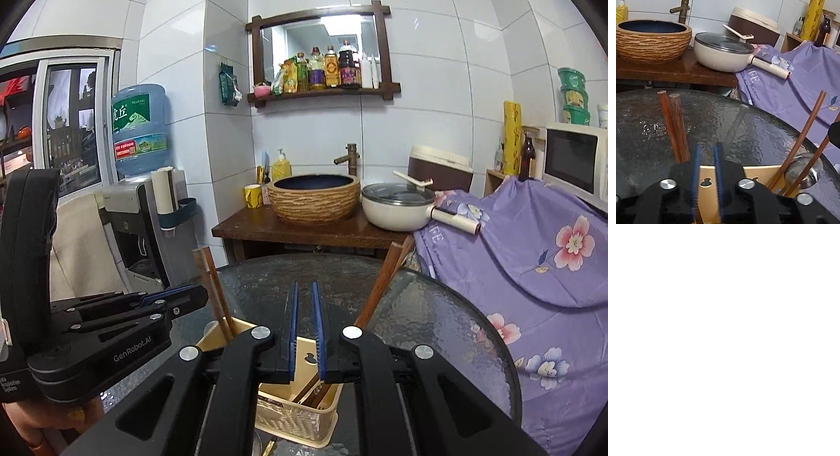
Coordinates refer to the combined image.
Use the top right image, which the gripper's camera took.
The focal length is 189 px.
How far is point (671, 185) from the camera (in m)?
0.08
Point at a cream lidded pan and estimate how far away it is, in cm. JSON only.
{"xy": [723, 52], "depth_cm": 75.2}
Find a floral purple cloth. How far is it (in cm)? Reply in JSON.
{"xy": [816, 83], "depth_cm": 82.3}
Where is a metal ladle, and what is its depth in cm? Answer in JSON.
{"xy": [796, 168], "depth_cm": 19.4}
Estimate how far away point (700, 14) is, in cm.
106.5
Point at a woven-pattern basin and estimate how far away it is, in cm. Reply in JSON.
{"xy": [652, 40], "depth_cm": 68.6}
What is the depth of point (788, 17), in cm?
115.6
